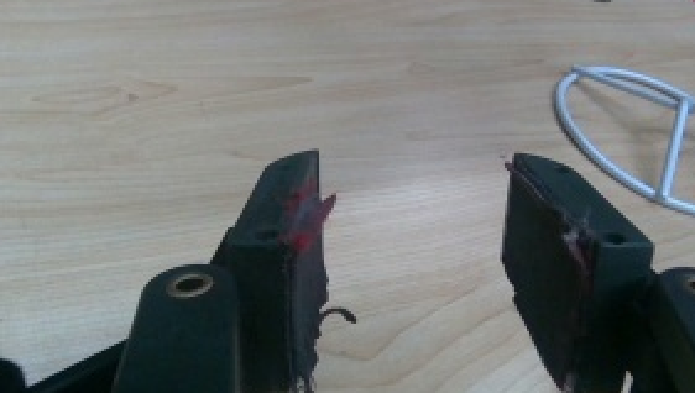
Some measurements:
Q: How far from the spot at pixel column 169, row 82 is the spot at pixel column 166, row 339?
A) 148 mm B) 231 mm C) 567 mm D) 362 mm
A: B) 231 mm
Q: i need the depth for the spot at pixel column 424, row 342
A) 1847 mm B) 200 mm C) 420 mm D) 881 mm
A: B) 200 mm
Q: how much deeper in the frame is the spot at pixel column 565, row 127 than the spot at pixel column 169, row 82
A) 88 mm B) 48 mm
A: B) 48 mm
Q: At what distance from the camera does the spot at pixel column 367, row 228 appear?
A) 232 mm B) 121 mm
A: A) 232 mm
Q: Is the spot at pixel column 359, row 221 farther from the camera than the spot at pixel column 166, row 339?
A) Yes B) No
A: A) Yes
